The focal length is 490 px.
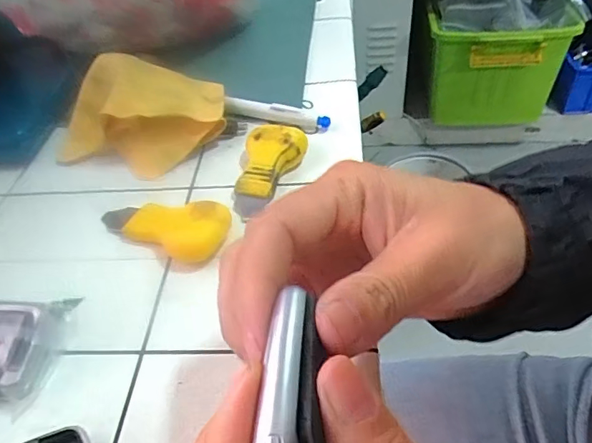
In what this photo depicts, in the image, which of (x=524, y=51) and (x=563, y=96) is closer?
(x=524, y=51)

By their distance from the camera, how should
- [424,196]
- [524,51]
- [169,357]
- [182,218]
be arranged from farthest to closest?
[524,51], [182,218], [169,357], [424,196]

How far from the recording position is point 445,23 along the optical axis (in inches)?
49.37

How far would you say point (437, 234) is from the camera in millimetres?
153

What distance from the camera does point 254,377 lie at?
0.12m

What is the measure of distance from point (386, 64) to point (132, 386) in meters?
1.27

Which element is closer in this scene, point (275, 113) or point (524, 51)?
point (275, 113)

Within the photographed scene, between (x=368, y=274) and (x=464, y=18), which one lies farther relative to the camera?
(x=464, y=18)

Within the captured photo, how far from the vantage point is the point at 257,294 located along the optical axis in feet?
0.44

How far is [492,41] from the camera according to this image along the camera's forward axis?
1205mm

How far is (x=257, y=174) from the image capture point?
0.29 metres

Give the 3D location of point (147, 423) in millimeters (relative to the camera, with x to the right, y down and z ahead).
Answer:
(-60, 81, 198)

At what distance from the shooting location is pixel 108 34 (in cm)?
37.9

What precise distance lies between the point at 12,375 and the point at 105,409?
4.1cm

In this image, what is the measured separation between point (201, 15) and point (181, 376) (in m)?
0.31

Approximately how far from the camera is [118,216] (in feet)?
0.93

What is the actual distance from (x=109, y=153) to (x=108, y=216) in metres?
0.06

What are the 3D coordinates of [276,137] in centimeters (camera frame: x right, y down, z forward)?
(-1.2, -5.1, 30.0)

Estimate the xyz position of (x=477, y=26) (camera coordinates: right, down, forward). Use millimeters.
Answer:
(457, -492, 1232)

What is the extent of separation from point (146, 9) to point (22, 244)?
0.19 metres

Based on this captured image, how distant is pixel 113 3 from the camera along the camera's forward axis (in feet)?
1.16

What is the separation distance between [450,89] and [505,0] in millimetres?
239

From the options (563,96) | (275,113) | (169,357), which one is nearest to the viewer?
(169,357)
